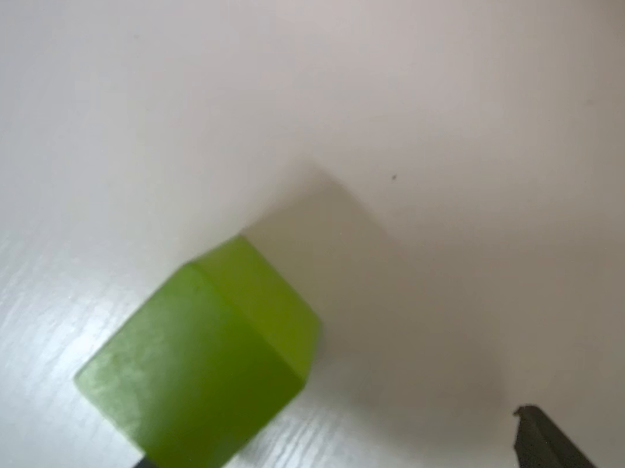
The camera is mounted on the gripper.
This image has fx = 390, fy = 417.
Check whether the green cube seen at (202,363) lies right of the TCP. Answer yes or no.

No.

